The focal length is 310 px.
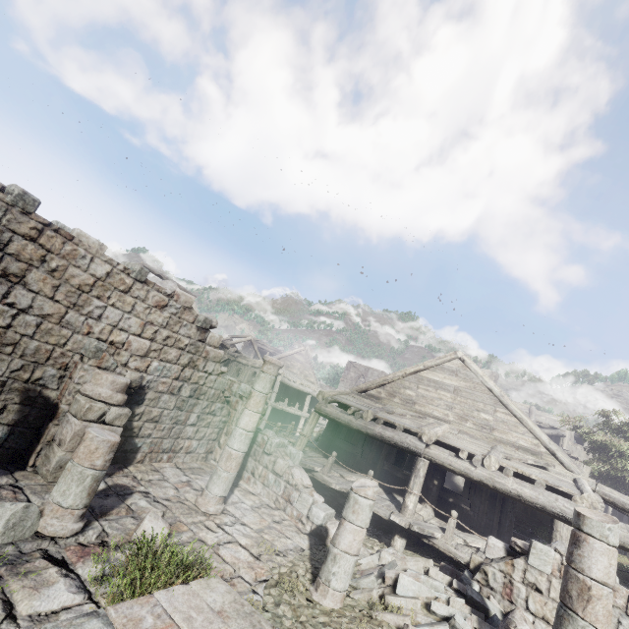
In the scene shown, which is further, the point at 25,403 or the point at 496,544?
the point at 496,544

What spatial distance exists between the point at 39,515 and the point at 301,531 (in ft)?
20.3

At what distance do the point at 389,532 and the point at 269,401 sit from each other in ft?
53.5

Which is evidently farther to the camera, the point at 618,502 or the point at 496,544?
the point at 618,502

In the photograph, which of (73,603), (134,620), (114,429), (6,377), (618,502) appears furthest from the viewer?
(618,502)

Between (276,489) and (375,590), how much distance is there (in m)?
4.33

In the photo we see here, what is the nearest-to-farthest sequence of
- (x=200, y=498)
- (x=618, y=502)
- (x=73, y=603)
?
(x=73, y=603) → (x=200, y=498) → (x=618, y=502)

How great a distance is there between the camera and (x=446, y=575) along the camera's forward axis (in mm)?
6801

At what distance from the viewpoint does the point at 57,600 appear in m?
3.75

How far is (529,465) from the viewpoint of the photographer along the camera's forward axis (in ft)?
33.5

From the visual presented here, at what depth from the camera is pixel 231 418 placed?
1116cm

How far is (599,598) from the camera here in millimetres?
4168

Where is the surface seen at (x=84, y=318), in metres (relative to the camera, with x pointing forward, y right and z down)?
(6.98, -5.12, 0.10)

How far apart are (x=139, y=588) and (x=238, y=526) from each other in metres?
3.46

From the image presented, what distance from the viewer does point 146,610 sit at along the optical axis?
3715mm

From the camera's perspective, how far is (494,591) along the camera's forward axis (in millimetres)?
6598

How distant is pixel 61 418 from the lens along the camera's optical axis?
662 cm

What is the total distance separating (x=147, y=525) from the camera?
5.58 m

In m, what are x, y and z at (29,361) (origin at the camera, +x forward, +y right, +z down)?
(6.31, -5.71, 0.94)

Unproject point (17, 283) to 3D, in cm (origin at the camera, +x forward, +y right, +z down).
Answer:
(598, -565, -59)

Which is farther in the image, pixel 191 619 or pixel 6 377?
pixel 6 377

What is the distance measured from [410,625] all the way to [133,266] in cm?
912

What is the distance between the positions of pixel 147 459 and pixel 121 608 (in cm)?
585
